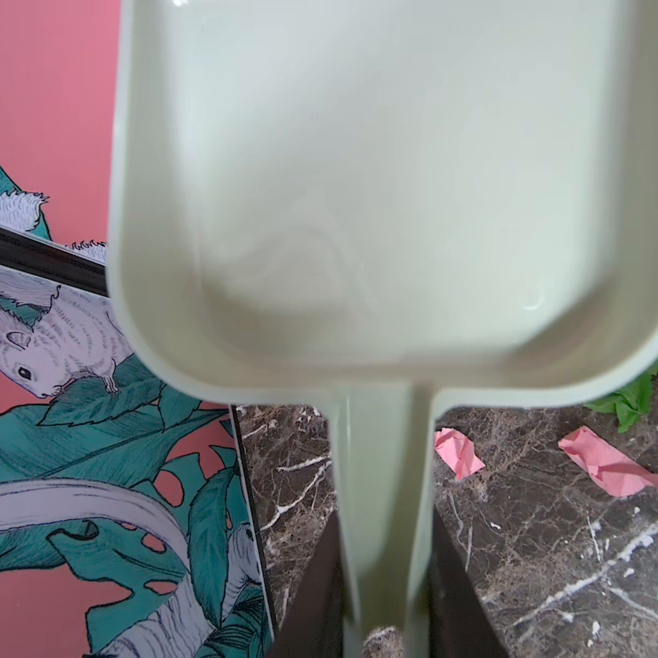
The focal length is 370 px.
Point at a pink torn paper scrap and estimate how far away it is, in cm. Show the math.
Pixel: (623, 478)
Endpoints: (607, 491), (629, 458)
Span in the image = √((629 - 607)² + (491 - 458)²) = 40 px
Physical span ≈ 3.5 cm
Distance = focal length · physical span / span in the image = 370 · 3.5 / 40 = 32.4 cm
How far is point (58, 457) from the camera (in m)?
0.398
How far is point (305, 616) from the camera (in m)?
0.066
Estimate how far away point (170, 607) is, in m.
0.410
